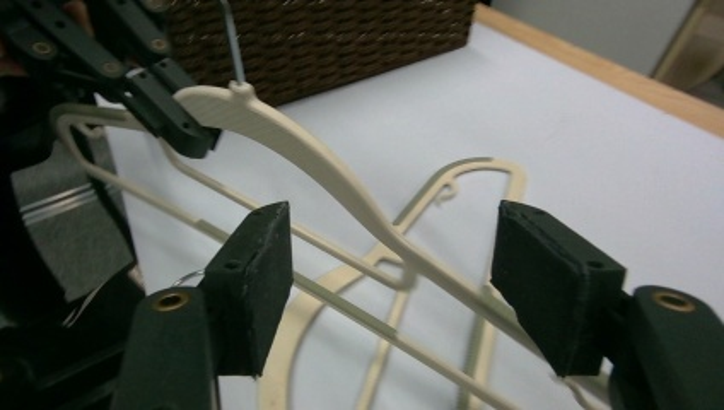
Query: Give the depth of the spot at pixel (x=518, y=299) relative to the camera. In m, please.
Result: approximately 0.094 m
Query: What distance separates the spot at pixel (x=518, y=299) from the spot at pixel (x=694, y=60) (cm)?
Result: approximately 171.2 cm
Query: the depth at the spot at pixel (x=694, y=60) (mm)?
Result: approximately 1282 mm
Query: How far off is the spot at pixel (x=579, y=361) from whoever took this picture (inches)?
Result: approximately 3.0 in
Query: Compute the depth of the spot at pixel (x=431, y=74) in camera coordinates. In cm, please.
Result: approximately 43.9 cm
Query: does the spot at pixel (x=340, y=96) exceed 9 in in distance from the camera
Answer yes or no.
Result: yes
